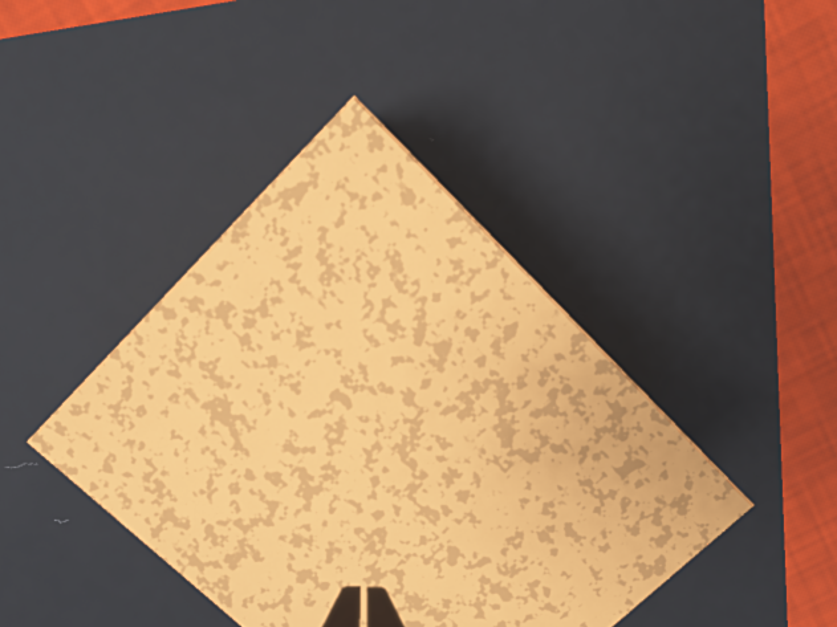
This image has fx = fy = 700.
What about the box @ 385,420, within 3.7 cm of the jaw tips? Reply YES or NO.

NO

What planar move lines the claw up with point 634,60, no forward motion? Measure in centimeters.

8 right; 9 up

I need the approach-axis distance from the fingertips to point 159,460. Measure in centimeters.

7

